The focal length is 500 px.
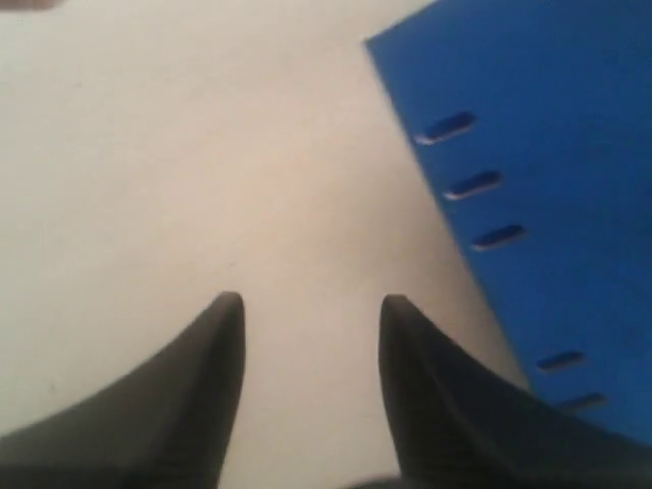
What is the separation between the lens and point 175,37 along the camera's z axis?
25.2 centimetres

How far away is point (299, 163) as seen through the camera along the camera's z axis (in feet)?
0.76

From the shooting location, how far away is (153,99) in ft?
0.79

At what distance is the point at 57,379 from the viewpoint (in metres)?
0.20

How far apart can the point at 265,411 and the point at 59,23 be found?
0.691 ft

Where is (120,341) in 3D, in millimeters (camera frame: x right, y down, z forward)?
(-82, 49, 205)

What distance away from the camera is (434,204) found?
0.750 ft

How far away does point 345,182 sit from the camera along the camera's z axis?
0.755 ft

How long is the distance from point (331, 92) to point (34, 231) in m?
0.15

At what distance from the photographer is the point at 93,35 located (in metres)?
0.25

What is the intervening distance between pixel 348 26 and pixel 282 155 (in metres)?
0.08

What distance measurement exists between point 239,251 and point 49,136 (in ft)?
0.34

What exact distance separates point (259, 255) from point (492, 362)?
0.11 meters

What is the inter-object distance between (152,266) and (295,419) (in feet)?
0.29

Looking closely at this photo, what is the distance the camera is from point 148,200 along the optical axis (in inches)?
8.82

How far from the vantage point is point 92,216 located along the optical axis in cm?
22.1

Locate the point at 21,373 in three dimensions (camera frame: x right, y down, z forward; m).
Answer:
(-0.119, 0.060, 0.200)

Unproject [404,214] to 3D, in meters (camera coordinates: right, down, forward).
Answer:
(0.037, -0.003, 0.226)
